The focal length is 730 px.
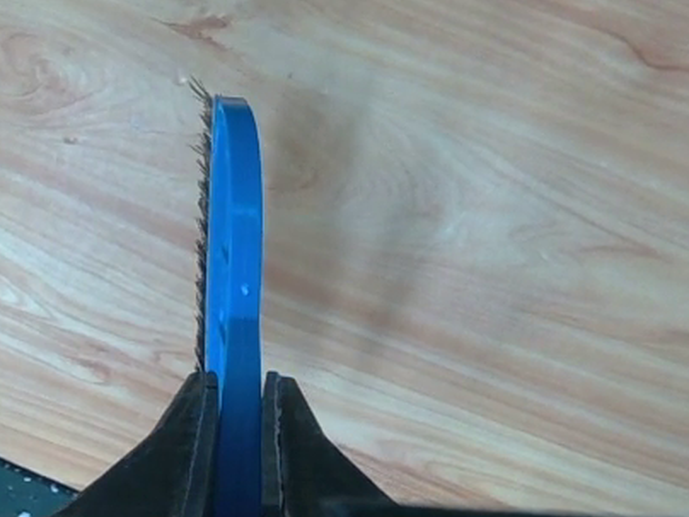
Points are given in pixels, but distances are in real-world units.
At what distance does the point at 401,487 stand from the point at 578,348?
0.090 meters

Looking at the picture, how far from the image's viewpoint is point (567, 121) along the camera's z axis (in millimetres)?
283

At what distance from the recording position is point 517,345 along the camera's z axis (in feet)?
0.975

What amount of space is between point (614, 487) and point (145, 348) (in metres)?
0.199

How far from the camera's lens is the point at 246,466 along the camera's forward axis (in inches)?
4.26

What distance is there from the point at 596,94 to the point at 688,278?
0.254 feet

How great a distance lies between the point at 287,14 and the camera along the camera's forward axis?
275 millimetres

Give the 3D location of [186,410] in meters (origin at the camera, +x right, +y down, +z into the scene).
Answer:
(-0.026, 0.025, 0.116)

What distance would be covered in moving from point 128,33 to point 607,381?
229mm

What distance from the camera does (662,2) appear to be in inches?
10.90

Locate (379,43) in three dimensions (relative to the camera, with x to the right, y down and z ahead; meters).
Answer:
(0.012, -0.078, 0.278)

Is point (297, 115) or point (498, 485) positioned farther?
point (498, 485)

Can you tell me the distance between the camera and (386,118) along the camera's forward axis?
282mm

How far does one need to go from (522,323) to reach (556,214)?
0.043 meters

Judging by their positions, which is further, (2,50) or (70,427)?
(70,427)

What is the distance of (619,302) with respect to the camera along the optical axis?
11.60 inches

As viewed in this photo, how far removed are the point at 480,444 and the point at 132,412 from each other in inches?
5.73

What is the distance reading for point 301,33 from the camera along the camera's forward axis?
277mm

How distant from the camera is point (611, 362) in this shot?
299 millimetres

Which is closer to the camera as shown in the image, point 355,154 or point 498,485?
point 355,154

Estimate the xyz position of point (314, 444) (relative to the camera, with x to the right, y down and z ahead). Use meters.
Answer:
(-0.004, 0.026, 0.103)
